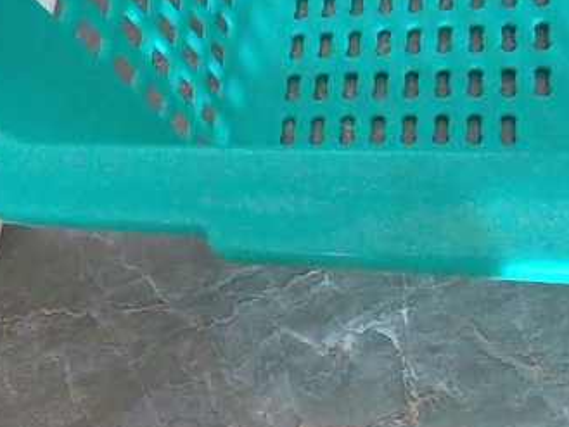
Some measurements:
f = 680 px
depth of pixel (236,393) ... 18.7 centimeters
camera depth of pixel (559,327) ... 18.1 centimeters
3D dist pixel (457,50) to pixel (236,393) ... 12.0 centimeters
